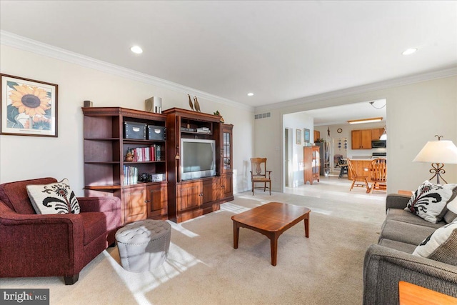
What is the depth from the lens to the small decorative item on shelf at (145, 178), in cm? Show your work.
Opposite edges: (138, 177), (151, 177)
Actual size across the line of sight ≈ 23.6 cm
Size in the image = 151 - 138 = 13 px
Focal length ≈ 190 px
Depth = focal length · actual size / size in the image = 190 · 23.6 / 13 = 344.9 cm
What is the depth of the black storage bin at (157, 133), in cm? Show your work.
Opposite edges: (147, 132), (165, 132)
Actual size across the line of sight ≈ 32.0 cm
Size in the image = 165 - 147 = 18 px
Depth = focal length · actual size / size in the image = 190 · 32.0 / 18 = 337.8 cm
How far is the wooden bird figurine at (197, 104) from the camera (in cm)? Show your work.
Opposite edges: (194, 96), (198, 111)
Actual size across the line of sight ≈ 33.9 cm
Size in the image = √((198 - 194)² + (111 - 96)²) = 16 px
Depth = focal length · actual size / size in the image = 190 · 33.9 / 16 = 402.6 cm
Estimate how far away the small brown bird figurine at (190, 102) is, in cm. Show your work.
Opposite edges: (188, 94), (192, 110)
Actual size across the line of sight ≈ 34.6 cm
Size in the image = √((192 - 188)² + (110 - 94)²) = 16 px
Depth = focal length · actual size / size in the image = 190 · 34.6 / 16 = 410.9 cm
